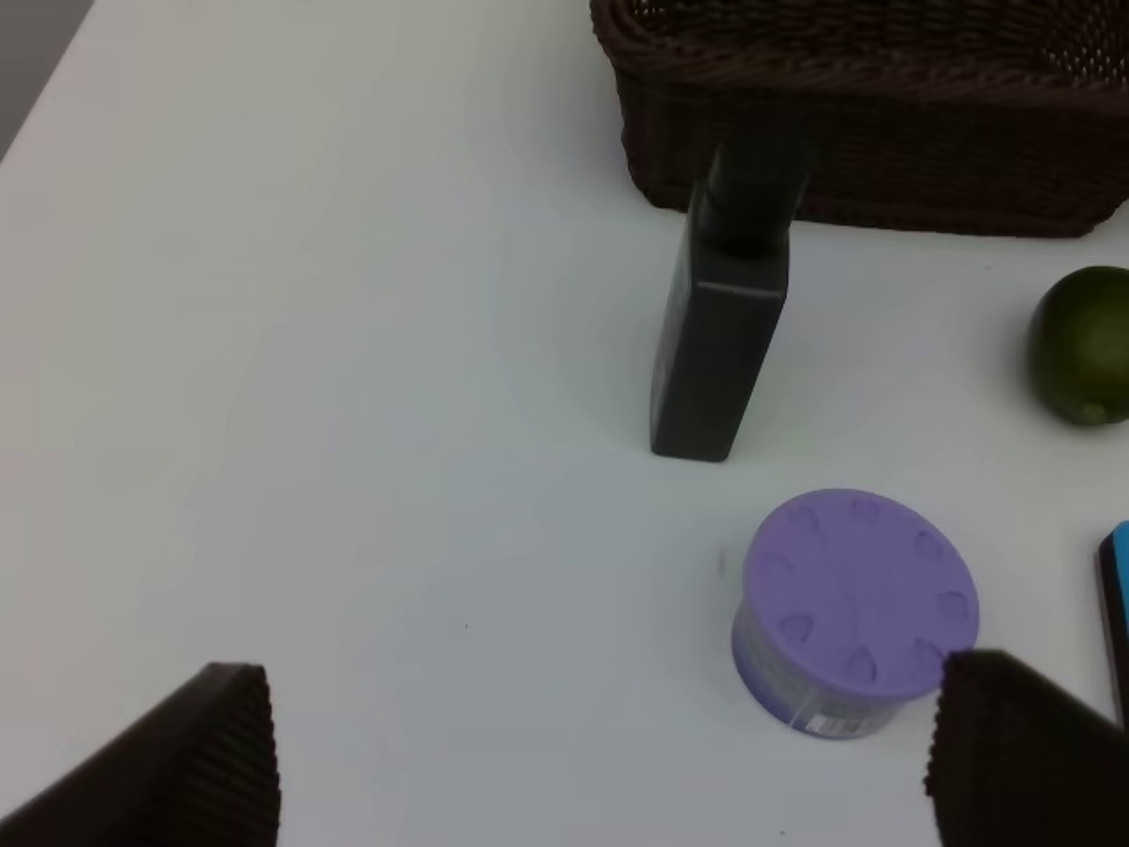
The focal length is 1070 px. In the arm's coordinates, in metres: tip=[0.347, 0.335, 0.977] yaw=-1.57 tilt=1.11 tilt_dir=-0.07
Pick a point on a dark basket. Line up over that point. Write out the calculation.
Dark basket: at (955, 115)
Going straight down, the gripper lands: below the picture
Offset right in the picture ≈ 0.179 m
Offset up in the picture ≈ 0.335 m
Picture right, in the arm's axes = (cos(yaw), sin(yaw)) = (cos(-1.57), sin(-1.57)) = (0.001, -1.000)
Picture up, in the arm's axes = (-sin(yaw), cos(yaw)) = (1.000, 0.001)
Move = offset right × picture right + offset up × picture up = 0.179 × (0.001, -1.000) + 0.335 × (1.000, 0.001) = (0.335, -0.179) m
Goal = tip + move = (0.347, 0.335) + (0.335, -0.179) = (0.682, 0.156) m
Distance to move = √(0.335² + (-0.179)²) = 0.380 m
Lined up before the move (within 0.02 m)? 0.380 ≥ 0.02, so no
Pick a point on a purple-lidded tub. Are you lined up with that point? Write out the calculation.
Purple-lidded tub: at (859, 595)
Going straight down, the gripper lands: below the picture
Offset right in the picture ≈ 0.115 m
Offset up in the picture ≈ 0.126 m
Picture right, in the arm's axes = (cos(yaw), sin(yaw)) = (cos(-1.57), sin(-1.57)) = (0.001, -1.000)
Picture up, in the arm's axes = (-sin(yaw), cos(yaw)) = (1.000, 0.001)
Move = offset right × picture right + offset up × picture up = 0.115 × (0.001, -1.000) + 0.126 × (1.000, 0.001) = (0.126, -0.115) m
Goal = tip + move = (0.347, 0.335) + (0.126, -0.115) = (0.473, 0.220) m
Distance to move = √(0.126² + (-0.115)²) = 0.171 m
Lined up (within 0.02 m)? 0.171 ≥ 0.02, so no
